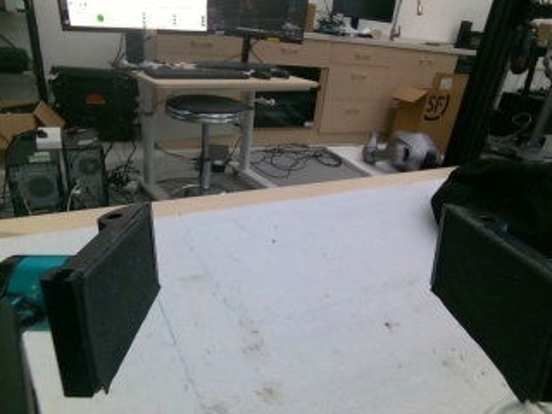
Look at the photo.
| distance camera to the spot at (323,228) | 470 millimetres |
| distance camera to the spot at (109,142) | 2623 millimetres |
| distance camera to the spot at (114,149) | 2511 millimetres |
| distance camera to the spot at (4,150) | 2084 millimetres |
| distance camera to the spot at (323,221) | 486 millimetres |
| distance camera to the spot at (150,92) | 1733 millimetres |
